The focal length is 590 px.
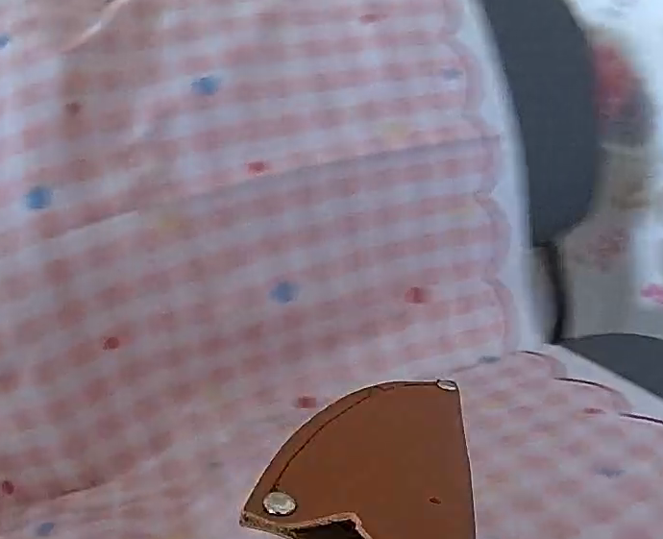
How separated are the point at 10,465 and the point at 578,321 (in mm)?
729

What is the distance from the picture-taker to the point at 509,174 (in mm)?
482

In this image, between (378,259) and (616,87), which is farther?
(616,87)

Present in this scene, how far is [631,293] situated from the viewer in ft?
2.31

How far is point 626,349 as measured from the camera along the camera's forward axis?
45.1 centimetres

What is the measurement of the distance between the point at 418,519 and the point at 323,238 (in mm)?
336

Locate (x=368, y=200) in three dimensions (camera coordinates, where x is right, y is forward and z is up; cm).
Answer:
(2.7, 44.8, 5.3)

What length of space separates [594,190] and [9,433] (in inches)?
20.57

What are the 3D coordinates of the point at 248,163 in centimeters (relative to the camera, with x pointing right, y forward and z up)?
(-6.0, 41.2, 7.5)

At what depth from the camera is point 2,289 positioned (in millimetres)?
340

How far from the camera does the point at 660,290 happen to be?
0.66 m

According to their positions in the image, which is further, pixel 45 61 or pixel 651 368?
pixel 651 368

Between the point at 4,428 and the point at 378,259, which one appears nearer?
the point at 4,428

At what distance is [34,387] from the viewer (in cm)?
35.8

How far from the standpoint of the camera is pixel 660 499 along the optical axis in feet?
0.89

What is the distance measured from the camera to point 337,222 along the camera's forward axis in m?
0.44

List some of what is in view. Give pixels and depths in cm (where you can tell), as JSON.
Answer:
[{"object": "pink checked cover", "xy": [167, 245], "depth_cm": 38.7}, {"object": "brown leather pouch", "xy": [388, 485]}]

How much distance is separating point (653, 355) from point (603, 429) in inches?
4.88
